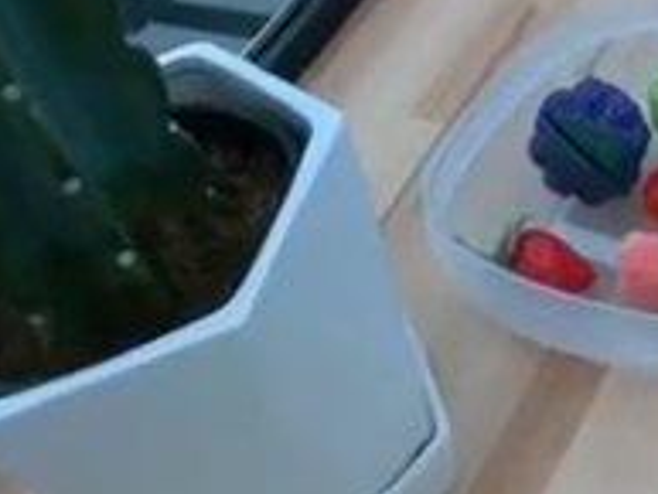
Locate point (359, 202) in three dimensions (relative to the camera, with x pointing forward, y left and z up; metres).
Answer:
(0.339, -0.010, 0.013)

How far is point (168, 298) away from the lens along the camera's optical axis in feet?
1.051

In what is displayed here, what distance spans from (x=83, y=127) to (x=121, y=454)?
87 millimetres

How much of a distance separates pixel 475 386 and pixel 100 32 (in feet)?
0.653

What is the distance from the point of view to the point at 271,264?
29.5 cm

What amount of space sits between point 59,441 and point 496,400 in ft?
0.559

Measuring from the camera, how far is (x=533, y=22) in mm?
566

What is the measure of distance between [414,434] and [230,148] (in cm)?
11.1

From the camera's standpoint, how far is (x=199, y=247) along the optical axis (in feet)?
1.079

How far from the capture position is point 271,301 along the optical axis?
0.973 ft

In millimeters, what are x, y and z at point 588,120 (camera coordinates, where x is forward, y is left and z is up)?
(423, -100, 49)

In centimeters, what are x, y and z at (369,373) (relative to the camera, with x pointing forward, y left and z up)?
(34.9, -1.3, -3.9)

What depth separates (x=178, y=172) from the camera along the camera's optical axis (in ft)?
1.072

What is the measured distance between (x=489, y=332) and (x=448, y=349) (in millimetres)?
18

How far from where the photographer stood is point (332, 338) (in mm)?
328

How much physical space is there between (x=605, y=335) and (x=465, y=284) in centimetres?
6.3

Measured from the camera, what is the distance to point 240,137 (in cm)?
36.2

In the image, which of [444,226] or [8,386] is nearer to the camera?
[8,386]

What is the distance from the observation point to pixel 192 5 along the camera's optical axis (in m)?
2.406
